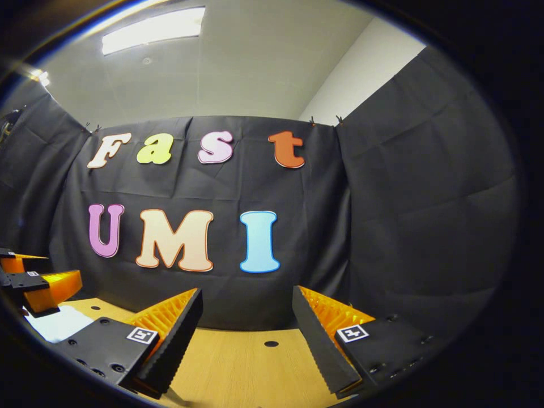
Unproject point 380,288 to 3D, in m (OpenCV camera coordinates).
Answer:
(0.485, 0.401, 0.599)

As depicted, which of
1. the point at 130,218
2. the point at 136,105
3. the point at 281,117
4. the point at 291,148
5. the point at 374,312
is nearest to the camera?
the point at 374,312

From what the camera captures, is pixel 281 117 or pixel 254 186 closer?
pixel 254 186

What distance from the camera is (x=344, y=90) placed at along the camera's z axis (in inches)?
50.78

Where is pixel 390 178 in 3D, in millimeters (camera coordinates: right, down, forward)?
(533, -128, 675)

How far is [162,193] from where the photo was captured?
0.738 metres

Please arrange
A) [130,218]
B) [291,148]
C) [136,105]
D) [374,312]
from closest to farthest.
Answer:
1. [374,312]
2. [130,218]
3. [291,148]
4. [136,105]

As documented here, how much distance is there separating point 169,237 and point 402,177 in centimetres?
103.3

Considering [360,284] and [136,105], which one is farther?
[136,105]

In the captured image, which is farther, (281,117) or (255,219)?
(281,117)

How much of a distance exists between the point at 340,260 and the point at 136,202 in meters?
1.037

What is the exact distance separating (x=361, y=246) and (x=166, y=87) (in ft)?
8.395

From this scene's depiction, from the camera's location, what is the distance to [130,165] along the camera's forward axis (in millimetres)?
753

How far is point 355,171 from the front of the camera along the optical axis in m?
0.899

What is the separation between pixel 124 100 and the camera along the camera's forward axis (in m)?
1.397

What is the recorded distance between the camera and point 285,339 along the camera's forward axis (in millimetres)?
549

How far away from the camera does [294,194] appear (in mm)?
861

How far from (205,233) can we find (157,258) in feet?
0.831

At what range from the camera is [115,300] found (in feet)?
1.607

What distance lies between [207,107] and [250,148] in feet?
5.685

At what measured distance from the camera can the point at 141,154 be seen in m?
0.794

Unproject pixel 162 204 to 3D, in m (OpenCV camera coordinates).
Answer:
(-0.497, -0.001, 0.716)

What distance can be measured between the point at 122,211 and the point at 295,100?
2393 mm
